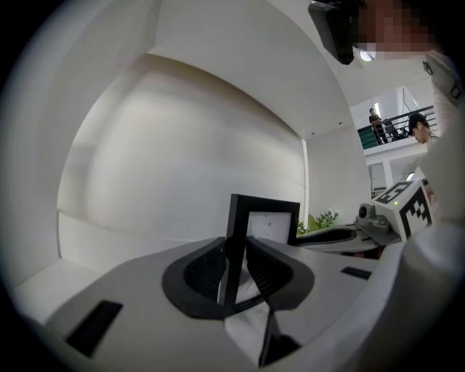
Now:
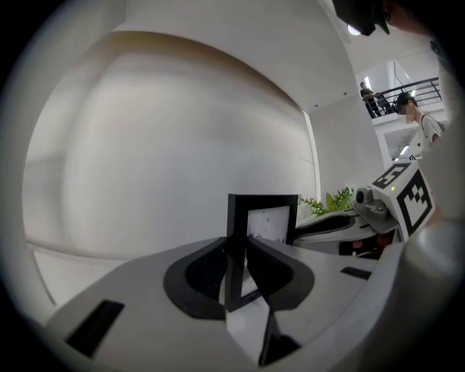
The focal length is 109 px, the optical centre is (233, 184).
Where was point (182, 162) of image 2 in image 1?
[190, 173]
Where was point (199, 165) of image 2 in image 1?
[202, 177]
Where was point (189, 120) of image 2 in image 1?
[199, 141]
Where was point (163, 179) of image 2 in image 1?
[174, 183]
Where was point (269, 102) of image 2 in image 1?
[269, 130]
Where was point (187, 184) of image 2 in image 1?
[191, 190]
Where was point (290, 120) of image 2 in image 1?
[287, 146]
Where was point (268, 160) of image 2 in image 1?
[259, 180]
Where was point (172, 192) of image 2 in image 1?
[179, 194]
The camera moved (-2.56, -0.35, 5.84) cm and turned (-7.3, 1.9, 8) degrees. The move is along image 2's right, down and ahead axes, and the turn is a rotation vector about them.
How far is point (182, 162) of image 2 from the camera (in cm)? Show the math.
In image 1: (190, 173)
Lens distortion: small
With the camera's turn undone = (190, 173) rotated by (7.3, -1.9, -8) degrees = (183, 165)
Shift in y = 165 - 162 = 3 px, too small to triangulate
Depth by eye ~ 17.3 cm
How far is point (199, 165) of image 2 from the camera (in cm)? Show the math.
In image 1: (202, 177)
Lens distortion: small
With the camera's turn undone = (202, 177) rotated by (7.3, -1.9, -8) degrees = (196, 168)
Shift in x = 196 - 199 = -3 px, too small to triangulate
Depth by eye ~ 18.6 cm
